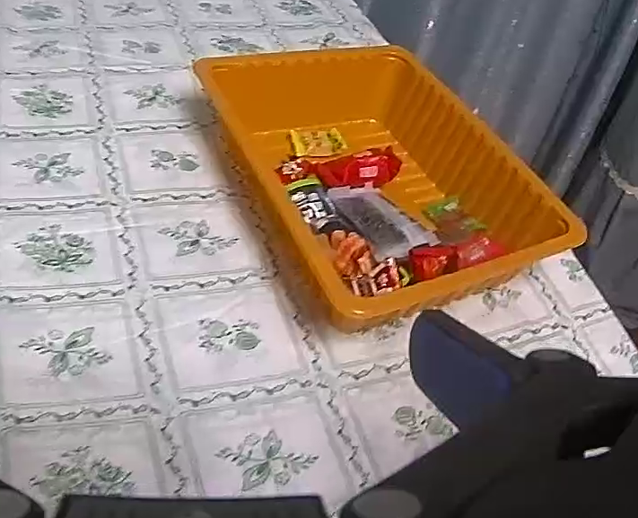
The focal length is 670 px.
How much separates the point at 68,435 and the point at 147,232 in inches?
6.78

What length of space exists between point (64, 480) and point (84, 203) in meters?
0.223

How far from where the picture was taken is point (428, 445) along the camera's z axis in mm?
402

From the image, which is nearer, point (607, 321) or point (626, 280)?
point (607, 321)

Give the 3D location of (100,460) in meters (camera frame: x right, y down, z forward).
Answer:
(-0.114, 0.113, 0.344)

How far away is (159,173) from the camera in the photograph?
51.5 centimetres

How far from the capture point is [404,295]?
395 mm

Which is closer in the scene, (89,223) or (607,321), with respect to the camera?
(89,223)

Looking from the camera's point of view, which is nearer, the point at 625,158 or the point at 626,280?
the point at 625,158

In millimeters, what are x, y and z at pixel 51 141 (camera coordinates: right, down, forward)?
(-218, -94, 511)

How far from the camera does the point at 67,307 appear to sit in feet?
1.335

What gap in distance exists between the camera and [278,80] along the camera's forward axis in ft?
1.851

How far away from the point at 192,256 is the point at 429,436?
0.203 metres

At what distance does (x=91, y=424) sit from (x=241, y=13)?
1.745ft

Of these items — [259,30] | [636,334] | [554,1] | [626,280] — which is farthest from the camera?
[636,334]

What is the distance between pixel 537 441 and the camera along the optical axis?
0.080 meters

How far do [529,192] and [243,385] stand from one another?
0.862 ft

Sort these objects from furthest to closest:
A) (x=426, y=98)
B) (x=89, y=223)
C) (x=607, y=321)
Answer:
1. (x=426, y=98)
2. (x=607, y=321)
3. (x=89, y=223)

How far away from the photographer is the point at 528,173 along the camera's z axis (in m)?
0.510

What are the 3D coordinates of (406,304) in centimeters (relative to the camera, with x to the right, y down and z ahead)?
(5.2, 2.7, 39.4)

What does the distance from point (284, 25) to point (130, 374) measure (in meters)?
0.486

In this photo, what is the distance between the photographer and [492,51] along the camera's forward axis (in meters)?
1.468

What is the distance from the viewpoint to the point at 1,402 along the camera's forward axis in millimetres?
348
